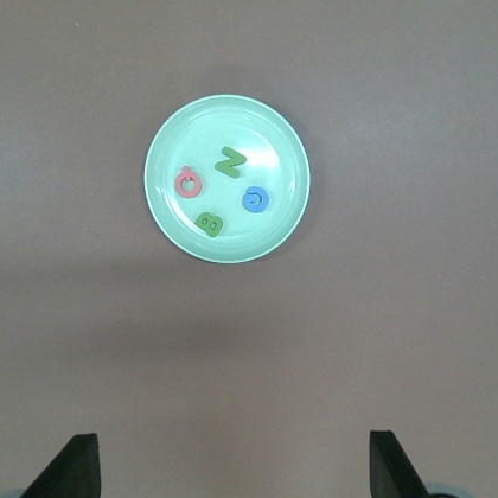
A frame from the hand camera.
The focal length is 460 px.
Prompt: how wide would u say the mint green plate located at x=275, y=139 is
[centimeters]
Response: 19.9

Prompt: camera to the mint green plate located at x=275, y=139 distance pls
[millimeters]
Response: 555

